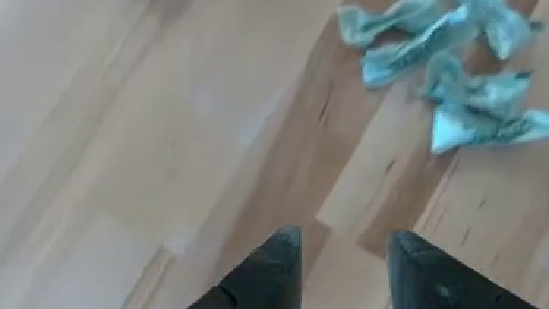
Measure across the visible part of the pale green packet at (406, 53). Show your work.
True size ≈ 6.4 cm
Endpoints: (363, 74), (473, 22)
Apparent size = sqrt((473 - 363)^2 + (74 - 22)^2) = 122 px
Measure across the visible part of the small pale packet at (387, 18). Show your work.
True size ≈ 5.6 cm
Endpoints: (339, 30), (444, 4)
Apparent size = sqrt((444 - 339)^2 + (30 - 4)^2) = 108 px
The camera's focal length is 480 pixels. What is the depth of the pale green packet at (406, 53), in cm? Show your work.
Depth = focal length * true size / apparent size = 480 * 6.4 / 122 = 25.2 cm
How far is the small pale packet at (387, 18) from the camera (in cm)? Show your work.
Depth = focal length * true size / apparent size = 480 * 5.6 / 108 = 24.9 cm
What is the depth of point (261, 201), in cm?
22.6
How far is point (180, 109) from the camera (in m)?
0.227
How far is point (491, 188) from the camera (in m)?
0.236
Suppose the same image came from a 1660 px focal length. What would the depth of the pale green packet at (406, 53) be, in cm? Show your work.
Depth = focal length * true size / apparent size = 1660 * 6.4 / 122 = 87.1 cm
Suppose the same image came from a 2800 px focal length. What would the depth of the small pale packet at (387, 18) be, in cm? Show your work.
Depth = focal length * true size / apparent size = 2800 * 5.6 / 108 = 145.2 cm
